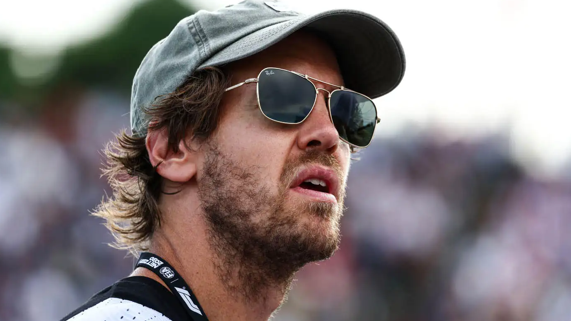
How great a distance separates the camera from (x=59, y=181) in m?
19.1

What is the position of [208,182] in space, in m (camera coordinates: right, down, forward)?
(-0.30, 0.08, 5.23)

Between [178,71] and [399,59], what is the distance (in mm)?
1233

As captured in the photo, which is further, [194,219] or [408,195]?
[408,195]

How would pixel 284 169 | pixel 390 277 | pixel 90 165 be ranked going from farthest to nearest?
pixel 90 165, pixel 390 277, pixel 284 169

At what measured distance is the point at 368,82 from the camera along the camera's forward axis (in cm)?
646

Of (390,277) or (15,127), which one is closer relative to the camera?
(390,277)

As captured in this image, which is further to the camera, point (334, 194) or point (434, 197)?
point (434, 197)

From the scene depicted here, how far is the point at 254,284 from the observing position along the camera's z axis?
5.21 meters

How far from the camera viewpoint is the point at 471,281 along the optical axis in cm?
1537

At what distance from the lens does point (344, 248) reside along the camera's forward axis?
16685 mm

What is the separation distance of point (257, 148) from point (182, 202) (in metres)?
0.45

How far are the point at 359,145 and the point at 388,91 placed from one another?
0.78 metres

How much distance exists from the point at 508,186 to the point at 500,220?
512mm

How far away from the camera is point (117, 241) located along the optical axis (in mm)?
6783

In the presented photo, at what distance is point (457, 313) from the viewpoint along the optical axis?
15511 mm

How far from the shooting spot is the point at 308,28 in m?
5.70

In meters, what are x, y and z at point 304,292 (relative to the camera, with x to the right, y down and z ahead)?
(0.24, 1.66, 16.92)

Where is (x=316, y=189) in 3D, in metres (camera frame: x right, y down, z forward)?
(0.12, 0.12, 5.34)

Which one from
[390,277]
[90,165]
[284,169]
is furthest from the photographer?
[90,165]

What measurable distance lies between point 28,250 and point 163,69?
13.5 m

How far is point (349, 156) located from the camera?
19.6 ft

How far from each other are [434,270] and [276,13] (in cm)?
1072
